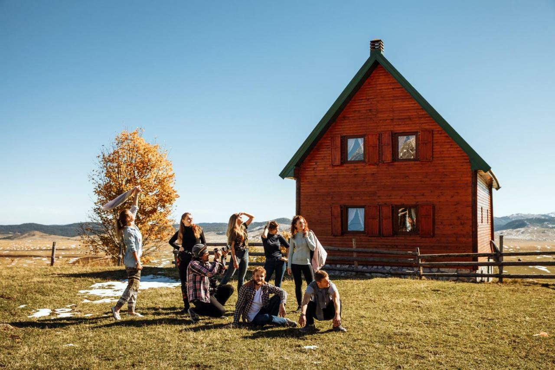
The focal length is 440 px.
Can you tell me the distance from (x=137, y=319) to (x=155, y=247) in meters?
23.4

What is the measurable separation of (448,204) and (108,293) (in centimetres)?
1316

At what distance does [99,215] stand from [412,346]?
85.2 ft

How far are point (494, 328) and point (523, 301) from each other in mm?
3534

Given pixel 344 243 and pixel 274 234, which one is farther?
pixel 344 243

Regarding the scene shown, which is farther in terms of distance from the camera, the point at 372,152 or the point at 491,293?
the point at 372,152

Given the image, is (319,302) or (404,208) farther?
(404,208)

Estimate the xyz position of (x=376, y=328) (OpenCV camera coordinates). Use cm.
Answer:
(188, 272, 834)

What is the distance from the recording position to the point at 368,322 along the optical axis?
8.80m

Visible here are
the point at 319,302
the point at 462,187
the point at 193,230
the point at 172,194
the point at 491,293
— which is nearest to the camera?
the point at 319,302

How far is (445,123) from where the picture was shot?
17.7m

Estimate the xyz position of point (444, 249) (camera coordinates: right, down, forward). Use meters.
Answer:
(6.81, 2.62, 17.95)

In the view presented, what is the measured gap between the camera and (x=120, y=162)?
28906mm

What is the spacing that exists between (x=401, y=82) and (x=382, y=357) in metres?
14.2

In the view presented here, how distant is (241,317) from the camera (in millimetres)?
9086

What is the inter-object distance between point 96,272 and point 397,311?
471 inches

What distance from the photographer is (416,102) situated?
61.3 feet

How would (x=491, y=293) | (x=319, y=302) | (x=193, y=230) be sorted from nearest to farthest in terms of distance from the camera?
(x=319, y=302)
(x=193, y=230)
(x=491, y=293)

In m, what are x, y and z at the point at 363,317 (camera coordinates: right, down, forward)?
(1.83, 2.82, 9.34)

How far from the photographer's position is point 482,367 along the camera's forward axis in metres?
6.22

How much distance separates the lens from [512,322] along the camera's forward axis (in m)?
8.98

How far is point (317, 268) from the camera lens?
394 inches

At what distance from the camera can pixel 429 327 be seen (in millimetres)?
8523
